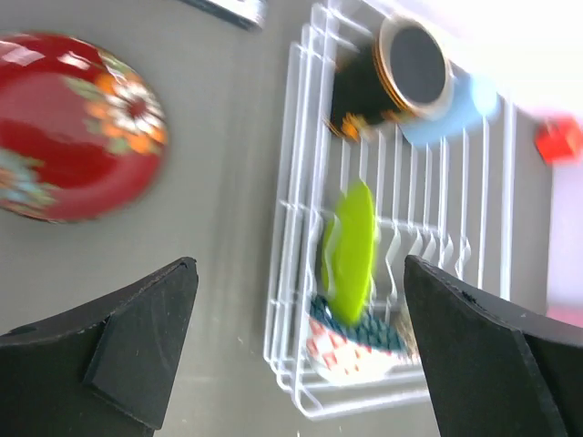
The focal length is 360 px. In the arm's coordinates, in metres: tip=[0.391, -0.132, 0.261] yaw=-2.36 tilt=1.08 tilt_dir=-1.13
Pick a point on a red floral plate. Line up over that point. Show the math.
Red floral plate: pixel (72, 127)
Where the gripper would land: (172, 261)
Offset right in the image ≈ -0.092 m
Offset up in the image ≈ 0.117 m
Image right, in the arm's axes = (cos(yaw), sin(yaw)) = (cos(-2.36), sin(-2.36)) = (-0.710, -0.704)
Image up, in the arm's axes = (-sin(yaw), cos(yaw)) = (0.704, -0.710)
Move = offset right * image right + offset up * image up = -0.092 * (-0.710, -0.704) + 0.117 * (0.704, -0.710) = (0.148, -0.018) m
New position = tip + move = (0.391, -0.132) + (0.148, -0.018) = (0.539, -0.150) m
Length of the move = sqrt(0.148^2 + (-0.018)^2) = 0.149 m
Lined up before the move (within 0.02 m)? 0.149 >= 0.02, so no
